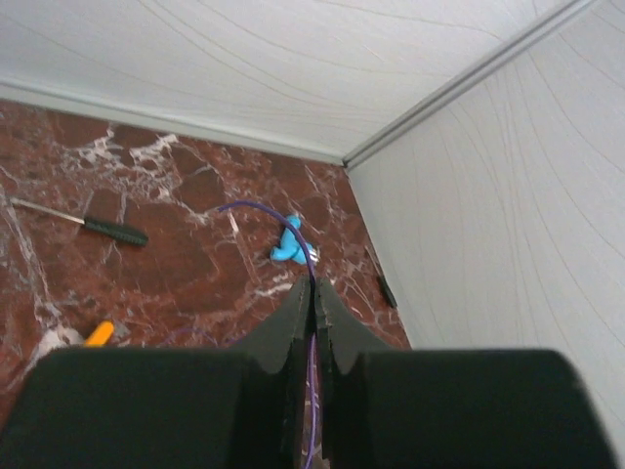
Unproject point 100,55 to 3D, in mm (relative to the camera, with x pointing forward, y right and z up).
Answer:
(459, -259, 219)

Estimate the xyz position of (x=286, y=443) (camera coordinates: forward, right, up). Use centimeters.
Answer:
(6.2, -0.4, -3.4)

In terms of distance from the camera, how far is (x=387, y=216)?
0.914 m

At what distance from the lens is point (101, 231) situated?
448mm

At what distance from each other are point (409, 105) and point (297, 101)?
0.283 meters

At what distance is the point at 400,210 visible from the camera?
0.891 metres

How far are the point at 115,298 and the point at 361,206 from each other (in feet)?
2.092

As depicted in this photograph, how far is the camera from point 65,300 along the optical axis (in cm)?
40.4

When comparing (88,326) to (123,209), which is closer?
(88,326)

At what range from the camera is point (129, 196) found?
503 mm

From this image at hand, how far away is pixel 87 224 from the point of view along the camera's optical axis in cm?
44.0

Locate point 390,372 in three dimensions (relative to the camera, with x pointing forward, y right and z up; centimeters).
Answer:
(3.3, 0.7, -1.2)

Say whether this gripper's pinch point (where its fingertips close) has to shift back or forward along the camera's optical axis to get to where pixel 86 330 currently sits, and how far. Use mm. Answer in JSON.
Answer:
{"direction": "forward", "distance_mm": 255}

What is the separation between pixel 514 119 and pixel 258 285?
1.887 feet

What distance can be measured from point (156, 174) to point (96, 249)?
148 mm

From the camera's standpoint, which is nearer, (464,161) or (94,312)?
(94,312)

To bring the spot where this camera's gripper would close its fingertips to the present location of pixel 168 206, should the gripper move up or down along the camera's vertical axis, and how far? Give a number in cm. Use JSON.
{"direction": "up", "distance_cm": 5.9}

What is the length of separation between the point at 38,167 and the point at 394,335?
2.158 feet

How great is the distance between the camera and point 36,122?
0.458m

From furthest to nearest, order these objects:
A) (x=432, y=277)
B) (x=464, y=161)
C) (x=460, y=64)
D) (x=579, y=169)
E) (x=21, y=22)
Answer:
(x=432, y=277)
(x=464, y=161)
(x=460, y=64)
(x=579, y=169)
(x=21, y=22)

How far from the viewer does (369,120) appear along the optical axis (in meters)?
0.833

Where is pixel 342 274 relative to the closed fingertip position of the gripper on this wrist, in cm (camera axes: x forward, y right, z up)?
(59.9, 6.2, -5.7)

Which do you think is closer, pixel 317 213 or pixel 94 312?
pixel 94 312

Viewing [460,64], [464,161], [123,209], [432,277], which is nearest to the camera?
[123,209]

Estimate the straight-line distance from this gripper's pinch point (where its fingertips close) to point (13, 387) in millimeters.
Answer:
354

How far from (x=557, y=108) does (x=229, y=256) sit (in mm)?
631

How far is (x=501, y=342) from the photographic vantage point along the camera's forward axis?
29.50 inches
